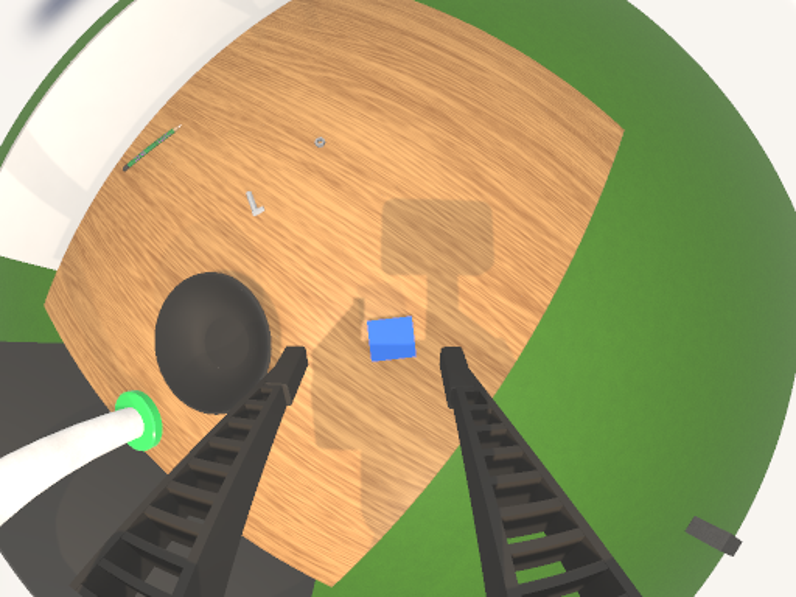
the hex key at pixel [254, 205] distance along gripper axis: 282 millimetres
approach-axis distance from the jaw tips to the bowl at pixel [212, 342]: 198 millimetres
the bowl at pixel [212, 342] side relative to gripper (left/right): left
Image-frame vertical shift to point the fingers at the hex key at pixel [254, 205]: up
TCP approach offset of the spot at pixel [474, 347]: 218 millimetres
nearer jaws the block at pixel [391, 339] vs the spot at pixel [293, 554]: the block at pixel [391, 339]
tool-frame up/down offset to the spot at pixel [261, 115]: 178 millimetres up
